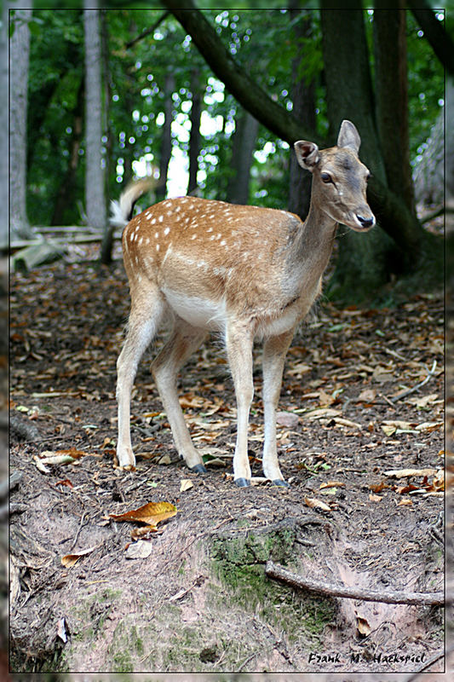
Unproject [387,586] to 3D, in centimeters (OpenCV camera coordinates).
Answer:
(83, 127, 324)

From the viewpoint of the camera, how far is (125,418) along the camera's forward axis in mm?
4711

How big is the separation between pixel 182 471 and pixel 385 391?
2.58 m

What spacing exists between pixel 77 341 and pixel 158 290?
4.20 meters

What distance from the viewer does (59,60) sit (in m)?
20.0

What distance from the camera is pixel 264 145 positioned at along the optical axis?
53.5ft

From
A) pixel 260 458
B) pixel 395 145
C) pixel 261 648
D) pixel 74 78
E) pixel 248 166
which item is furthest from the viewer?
pixel 74 78

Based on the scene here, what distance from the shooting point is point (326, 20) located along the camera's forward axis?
7301 millimetres

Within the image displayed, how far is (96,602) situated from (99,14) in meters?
9.12

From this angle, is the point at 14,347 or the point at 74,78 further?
the point at 74,78

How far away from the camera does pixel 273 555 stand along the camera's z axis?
326cm

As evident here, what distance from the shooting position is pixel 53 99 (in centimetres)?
2228

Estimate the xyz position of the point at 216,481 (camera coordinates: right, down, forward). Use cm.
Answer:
(-7, 94, 421)

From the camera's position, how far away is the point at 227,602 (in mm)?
3121

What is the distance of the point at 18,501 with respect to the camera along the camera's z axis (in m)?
3.78

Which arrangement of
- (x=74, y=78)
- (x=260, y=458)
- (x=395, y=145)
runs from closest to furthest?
(x=260, y=458) < (x=395, y=145) < (x=74, y=78)

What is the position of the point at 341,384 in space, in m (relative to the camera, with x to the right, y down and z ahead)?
(1.19, 0.46, 6.54)

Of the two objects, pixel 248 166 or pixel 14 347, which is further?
pixel 248 166

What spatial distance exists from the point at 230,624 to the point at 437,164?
31.6 feet

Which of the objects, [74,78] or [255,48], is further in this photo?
[74,78]

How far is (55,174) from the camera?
23188 millimetres

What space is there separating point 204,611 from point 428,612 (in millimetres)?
1092

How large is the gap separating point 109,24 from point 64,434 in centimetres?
1115
